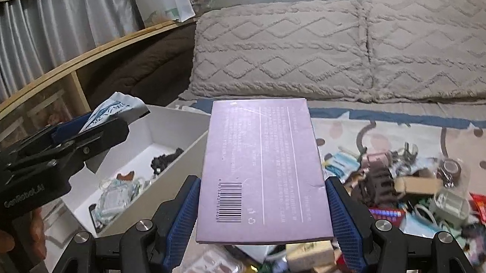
Prompt: Any idea how wide the barcode is?
Response: approx. 0.012 metres

Prompt: What's the camera depth reading for the white box?
Response: approx. 0.500 metres

Prompt: Along the viewing direction, how far away is the wooden shelf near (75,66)?
Response: approx. 0.518 metres

